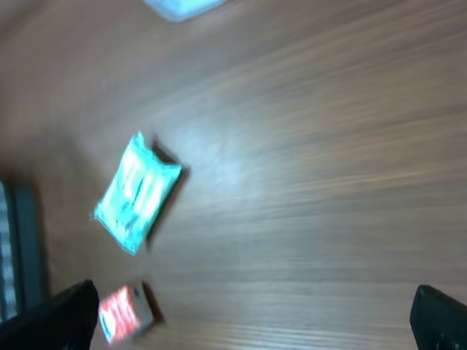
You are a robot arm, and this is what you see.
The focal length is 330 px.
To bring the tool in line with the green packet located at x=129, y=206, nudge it left.
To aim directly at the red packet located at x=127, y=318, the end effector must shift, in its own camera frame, down.
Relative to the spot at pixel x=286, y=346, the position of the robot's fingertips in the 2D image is higher.
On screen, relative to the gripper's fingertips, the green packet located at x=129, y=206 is higher.
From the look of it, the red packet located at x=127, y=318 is 406 millimeters from the camera.
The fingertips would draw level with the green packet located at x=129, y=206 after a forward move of 281 millimeters.
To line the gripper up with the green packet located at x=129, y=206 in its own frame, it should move 157 millimeters left and 127 millimeters down.
